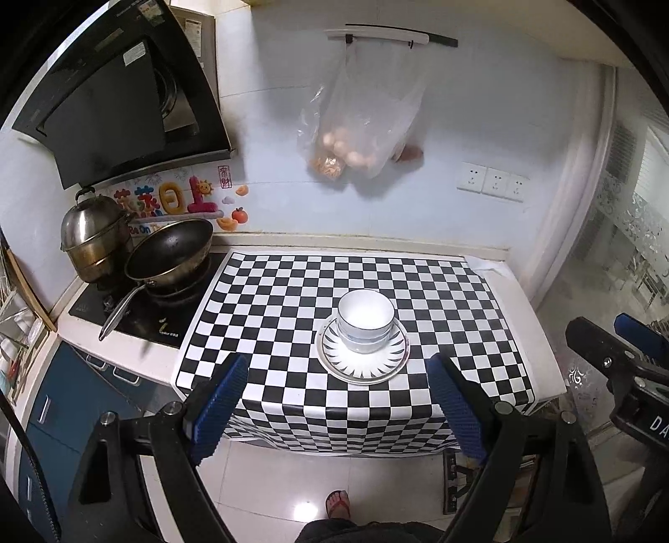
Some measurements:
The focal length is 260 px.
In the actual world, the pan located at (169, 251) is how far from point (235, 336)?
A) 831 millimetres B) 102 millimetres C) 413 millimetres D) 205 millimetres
C) 413 millimetres
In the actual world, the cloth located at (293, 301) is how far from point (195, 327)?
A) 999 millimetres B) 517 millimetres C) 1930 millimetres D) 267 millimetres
D) 267 millimetres
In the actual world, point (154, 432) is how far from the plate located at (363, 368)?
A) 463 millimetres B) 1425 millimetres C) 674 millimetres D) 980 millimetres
A) 463 millimetres
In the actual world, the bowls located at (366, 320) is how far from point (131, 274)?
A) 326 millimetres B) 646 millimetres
B) 646 millimetres
